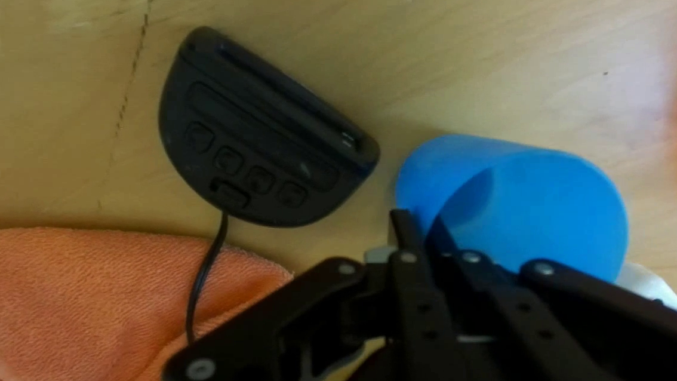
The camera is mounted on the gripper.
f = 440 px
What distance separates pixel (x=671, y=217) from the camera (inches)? Around 9.8 inches
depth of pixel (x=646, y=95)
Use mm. Around 226 millimetres
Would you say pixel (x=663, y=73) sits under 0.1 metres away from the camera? No
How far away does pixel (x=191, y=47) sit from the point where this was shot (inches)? Around 6.9 inches
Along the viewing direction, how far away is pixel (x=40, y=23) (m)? Around 0.202 metres
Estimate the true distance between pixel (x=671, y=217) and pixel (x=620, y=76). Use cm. Around 9.1 centimetres
